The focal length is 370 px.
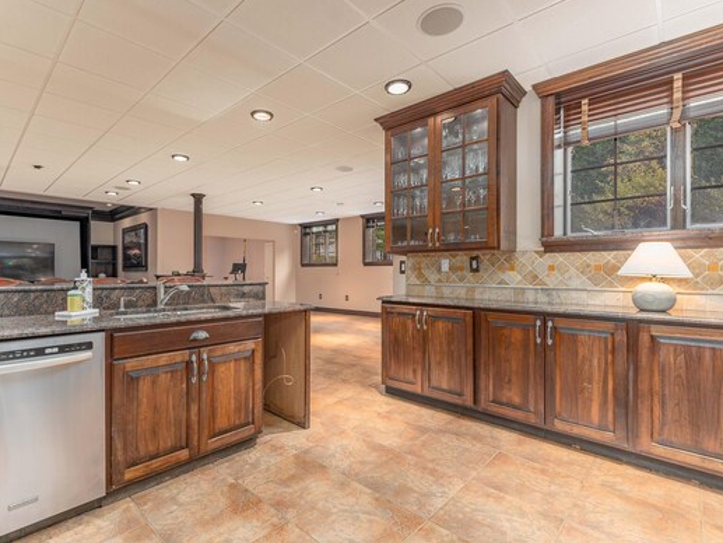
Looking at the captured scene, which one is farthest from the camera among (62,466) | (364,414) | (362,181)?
(362,181)

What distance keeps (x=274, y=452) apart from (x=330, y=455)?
0.36 metres

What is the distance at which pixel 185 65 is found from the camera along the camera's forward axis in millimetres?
2449

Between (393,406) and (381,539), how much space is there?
164 centimetres

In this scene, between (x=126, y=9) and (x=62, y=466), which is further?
(x=126, y=9)

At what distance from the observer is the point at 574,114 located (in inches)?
122

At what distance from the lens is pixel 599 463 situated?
2.38 m

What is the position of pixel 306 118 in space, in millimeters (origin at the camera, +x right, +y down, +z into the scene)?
(-516, -1406, 3390)

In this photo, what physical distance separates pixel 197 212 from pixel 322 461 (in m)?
6.17

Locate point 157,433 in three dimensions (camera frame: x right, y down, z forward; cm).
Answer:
(-108, 85, 188)

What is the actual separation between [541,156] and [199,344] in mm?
2899

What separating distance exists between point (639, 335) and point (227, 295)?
2.78 meters

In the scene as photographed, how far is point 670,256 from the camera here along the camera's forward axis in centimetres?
244

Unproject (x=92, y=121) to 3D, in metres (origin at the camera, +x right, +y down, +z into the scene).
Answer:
(-2.51, -1.40, 3.28)

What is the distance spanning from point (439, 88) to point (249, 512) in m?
3.06

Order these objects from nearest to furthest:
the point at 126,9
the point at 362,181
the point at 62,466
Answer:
the point at 62,466, the point at 126,9, the point at 362,181

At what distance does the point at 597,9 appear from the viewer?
2.12 m

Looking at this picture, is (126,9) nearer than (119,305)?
Yes

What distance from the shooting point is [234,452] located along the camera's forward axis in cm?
229

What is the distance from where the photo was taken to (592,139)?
308 cm

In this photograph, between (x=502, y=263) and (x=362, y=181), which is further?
(x=362, y=181)

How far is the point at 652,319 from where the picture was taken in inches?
89.2

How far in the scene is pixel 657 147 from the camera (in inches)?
113
